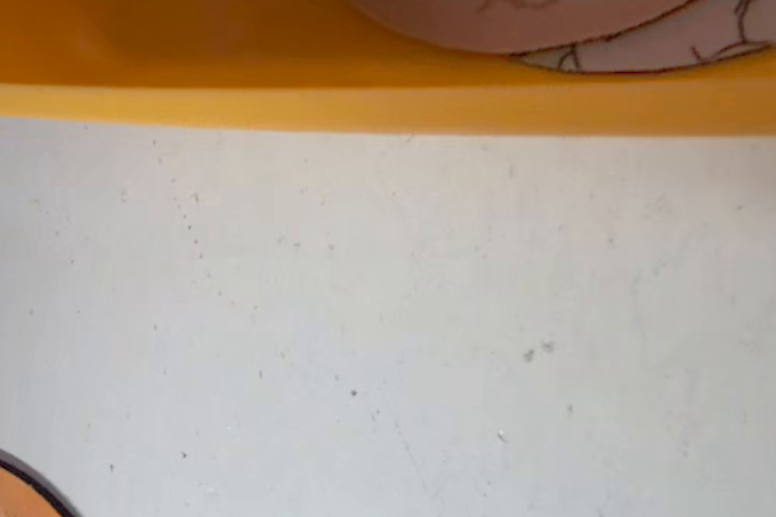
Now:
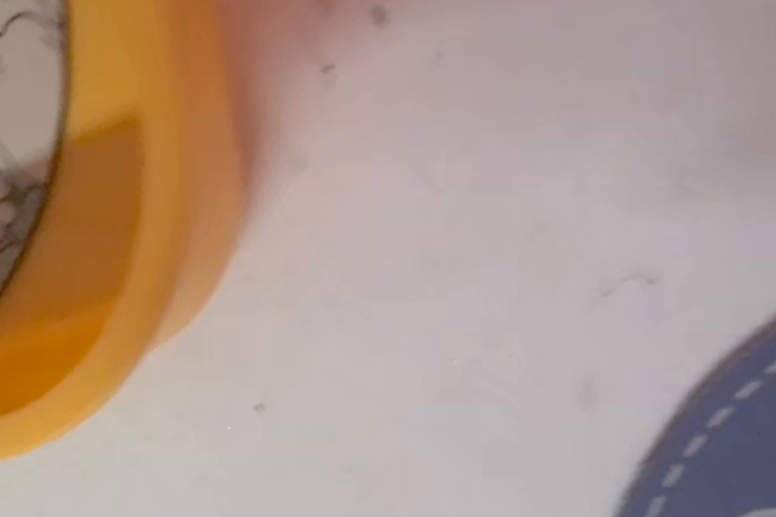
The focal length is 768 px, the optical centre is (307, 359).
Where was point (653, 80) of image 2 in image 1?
out of view
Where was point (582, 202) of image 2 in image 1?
out of view
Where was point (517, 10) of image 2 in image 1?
out of view
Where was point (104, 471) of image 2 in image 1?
out of view
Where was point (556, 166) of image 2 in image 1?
out of view
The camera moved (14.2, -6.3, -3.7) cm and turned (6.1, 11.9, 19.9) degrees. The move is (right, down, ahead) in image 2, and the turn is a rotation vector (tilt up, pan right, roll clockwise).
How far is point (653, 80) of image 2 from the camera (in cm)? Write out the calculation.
In image 1: out of view, so can't triangulate
Depth: about 17.4 cm
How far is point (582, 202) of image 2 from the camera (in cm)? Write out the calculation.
In image 1: out of view, so can't triangulate
Depth: about 18.2 cm
